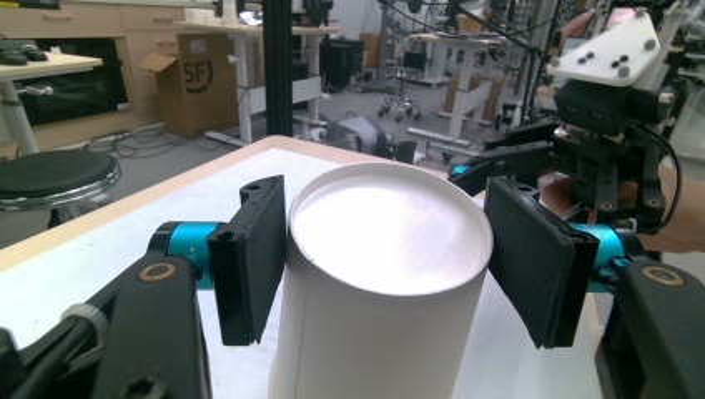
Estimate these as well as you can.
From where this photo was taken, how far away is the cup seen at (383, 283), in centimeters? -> It's 8.0 centimetres away.
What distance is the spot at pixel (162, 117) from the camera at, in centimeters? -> Approximately 269.7 centimetres.
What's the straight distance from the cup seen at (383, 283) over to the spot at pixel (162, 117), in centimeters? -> My estimate is 305.3 centimetres.
